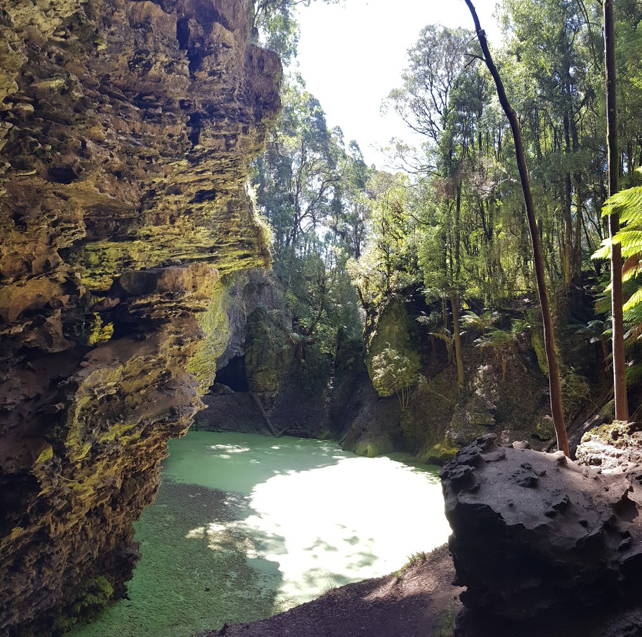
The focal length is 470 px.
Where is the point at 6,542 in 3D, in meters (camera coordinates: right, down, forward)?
(-3.13, 2.23, 4.70)

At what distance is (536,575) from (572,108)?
42.7 ft

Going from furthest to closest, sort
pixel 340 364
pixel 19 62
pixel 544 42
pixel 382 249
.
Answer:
pixel 340 364
pixel 382 249
pixel 544 42
pixel 19 62

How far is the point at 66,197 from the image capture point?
5250mm

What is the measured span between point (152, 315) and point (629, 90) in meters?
9.94

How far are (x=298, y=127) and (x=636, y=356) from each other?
76.0 ft

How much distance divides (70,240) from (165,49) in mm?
2662

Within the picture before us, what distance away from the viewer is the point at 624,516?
3363 mm

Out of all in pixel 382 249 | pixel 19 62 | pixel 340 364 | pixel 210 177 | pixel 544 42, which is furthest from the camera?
pixel 340 364

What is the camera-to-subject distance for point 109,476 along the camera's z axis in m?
6.01

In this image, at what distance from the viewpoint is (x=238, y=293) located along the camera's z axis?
1844 cm

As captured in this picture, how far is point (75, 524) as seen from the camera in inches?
224

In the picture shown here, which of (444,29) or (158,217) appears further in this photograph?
(444,29)

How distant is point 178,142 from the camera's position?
627cm

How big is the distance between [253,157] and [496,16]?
1209 cm

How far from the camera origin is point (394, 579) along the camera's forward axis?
560 cm

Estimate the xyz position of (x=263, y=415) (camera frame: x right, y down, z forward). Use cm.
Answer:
(-225, 380, 1852)

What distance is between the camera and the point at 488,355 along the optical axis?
43.1ft

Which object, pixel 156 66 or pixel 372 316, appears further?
pixel 372 316

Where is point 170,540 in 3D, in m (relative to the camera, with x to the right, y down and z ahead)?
(-2.45, 3.60, 7.67)

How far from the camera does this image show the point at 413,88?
1775 cm

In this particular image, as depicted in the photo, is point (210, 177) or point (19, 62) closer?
point (19, 62)

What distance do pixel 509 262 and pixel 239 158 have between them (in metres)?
9.62
